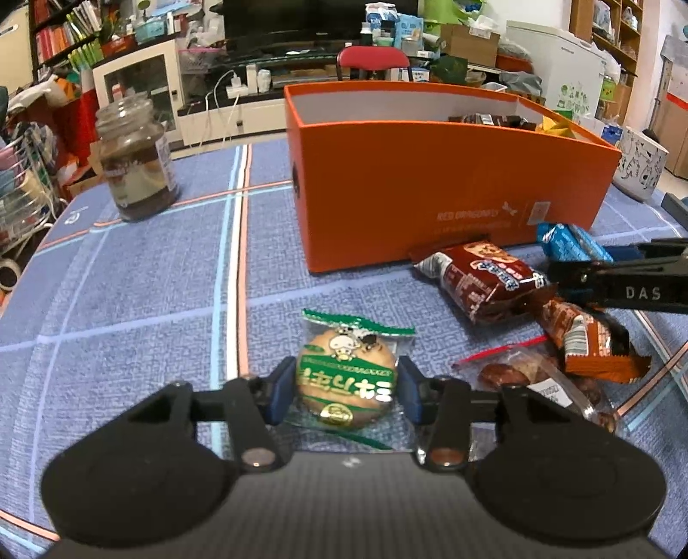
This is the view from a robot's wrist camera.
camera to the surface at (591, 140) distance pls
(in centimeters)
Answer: 23.0 cm
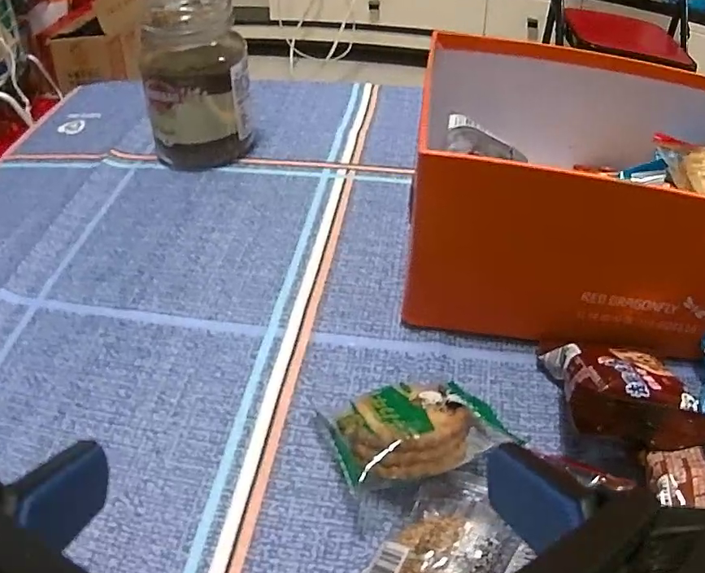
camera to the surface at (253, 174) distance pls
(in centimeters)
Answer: 43.0 cm
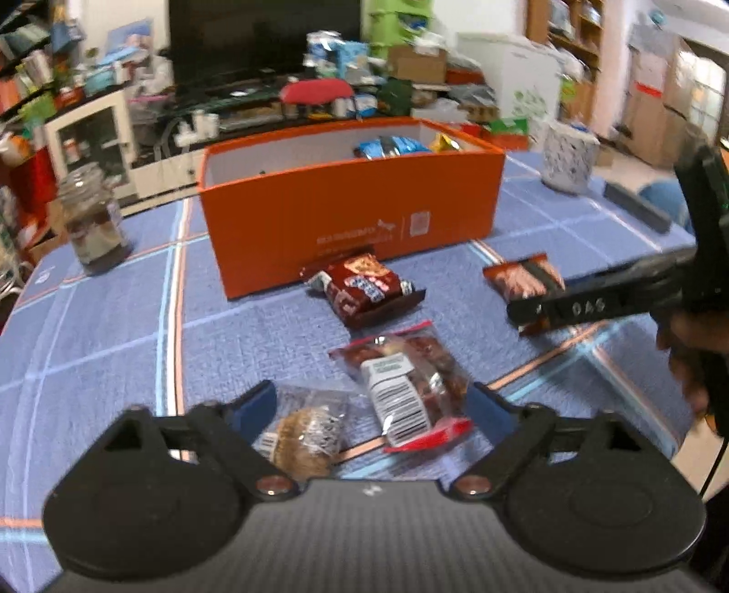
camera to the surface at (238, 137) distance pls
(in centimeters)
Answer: 128.6 cm
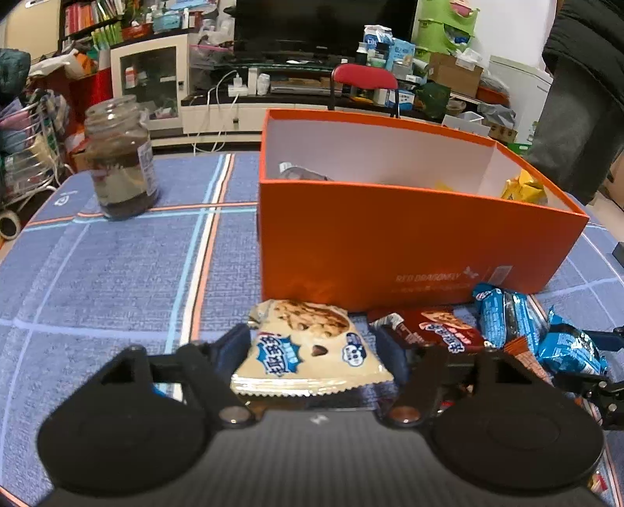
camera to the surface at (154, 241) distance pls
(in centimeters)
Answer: 24.9 cm
